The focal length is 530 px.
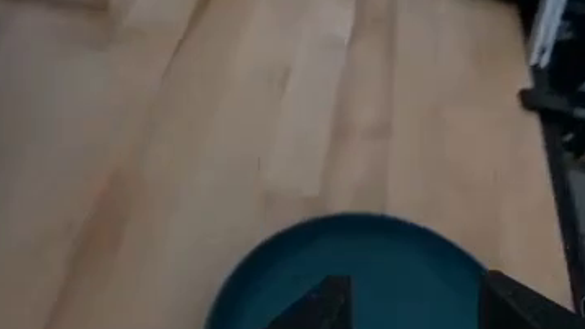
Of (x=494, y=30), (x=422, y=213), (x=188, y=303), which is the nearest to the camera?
(x=188, y=303)

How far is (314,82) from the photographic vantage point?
1.531 ft

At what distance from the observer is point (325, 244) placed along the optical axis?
0.348m

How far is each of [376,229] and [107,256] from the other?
0.555 ft

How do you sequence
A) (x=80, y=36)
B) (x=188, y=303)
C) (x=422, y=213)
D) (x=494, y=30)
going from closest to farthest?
(x=188, y=303) → (x=422, y=213) → (x=80, y=36) → (x=494, y=30)

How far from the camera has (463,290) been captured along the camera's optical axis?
1.124 feet

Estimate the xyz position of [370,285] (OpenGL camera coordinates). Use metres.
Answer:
(0.051, -0.079, -0.338)

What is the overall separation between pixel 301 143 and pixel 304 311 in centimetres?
33.6

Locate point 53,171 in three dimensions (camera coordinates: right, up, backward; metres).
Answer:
(-0.150, -0.005, -0.362)

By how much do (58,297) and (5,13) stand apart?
244 mm

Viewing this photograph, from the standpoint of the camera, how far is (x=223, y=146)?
40.2 cm

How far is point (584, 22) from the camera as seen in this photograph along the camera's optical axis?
627 mm

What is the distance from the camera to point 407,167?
423 mm

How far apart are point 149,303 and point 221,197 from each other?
88 millimetres

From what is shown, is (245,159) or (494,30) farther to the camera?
(494,30)

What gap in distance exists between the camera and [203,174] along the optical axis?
38.1 centimetres

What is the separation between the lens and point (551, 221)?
0.415 meters

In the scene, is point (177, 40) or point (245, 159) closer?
point (245, 159)

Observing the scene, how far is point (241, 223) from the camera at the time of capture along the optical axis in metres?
0.361

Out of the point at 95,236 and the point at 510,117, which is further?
the point at 510,117

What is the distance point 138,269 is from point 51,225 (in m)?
0.058

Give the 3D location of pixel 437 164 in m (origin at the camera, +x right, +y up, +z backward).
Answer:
(0.121, 0.000, -0.432)

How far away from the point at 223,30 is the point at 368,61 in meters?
0.133
